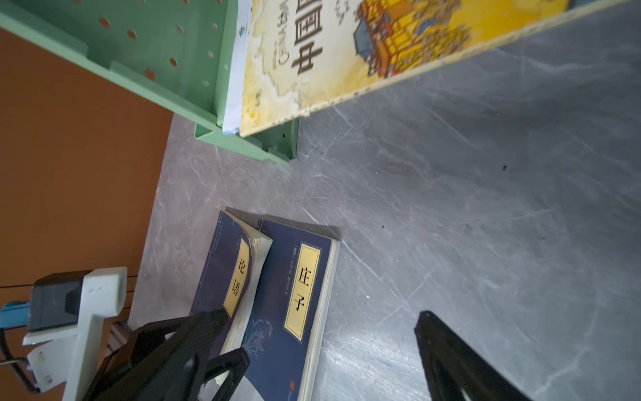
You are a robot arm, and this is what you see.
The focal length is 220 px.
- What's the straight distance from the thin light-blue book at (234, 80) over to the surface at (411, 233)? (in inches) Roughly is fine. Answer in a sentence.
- The segment joining the thin light-blue book at (234, 80) and the surface at (411, 233) has a length of 8 inches.
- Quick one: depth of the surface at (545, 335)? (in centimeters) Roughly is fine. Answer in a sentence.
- From where the picture was taken, the surface at (545, 335) is about 16 centimeters away.
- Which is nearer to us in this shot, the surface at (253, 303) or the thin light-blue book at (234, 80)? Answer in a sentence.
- Between the surface at (253, 303) and the thin light-blue book at (234, 80), the one more in the foreground is the thin light-blue book at (234, 80).
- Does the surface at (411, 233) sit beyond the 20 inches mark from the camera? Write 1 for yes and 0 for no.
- 0
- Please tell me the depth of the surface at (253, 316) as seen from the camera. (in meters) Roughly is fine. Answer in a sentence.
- The estimated depth of the surface at (253, 316) from the camera is 0.30 meters.
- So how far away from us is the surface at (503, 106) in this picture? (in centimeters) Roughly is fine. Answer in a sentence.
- The surface at (503, 106) has a depth from the camera of 20 centimeters.
